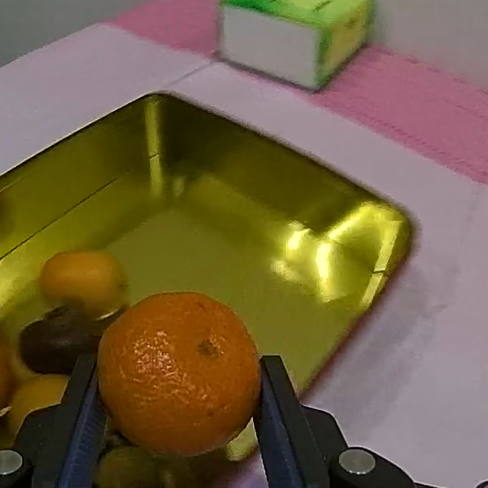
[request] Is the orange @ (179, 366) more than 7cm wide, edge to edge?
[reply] No
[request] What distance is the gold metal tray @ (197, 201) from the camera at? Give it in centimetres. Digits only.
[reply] 28.6
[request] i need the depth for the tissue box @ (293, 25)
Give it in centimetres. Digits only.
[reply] 34.2
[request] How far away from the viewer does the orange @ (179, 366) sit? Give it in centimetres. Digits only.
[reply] 10.2
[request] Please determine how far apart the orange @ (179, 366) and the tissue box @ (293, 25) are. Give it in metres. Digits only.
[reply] 0.320
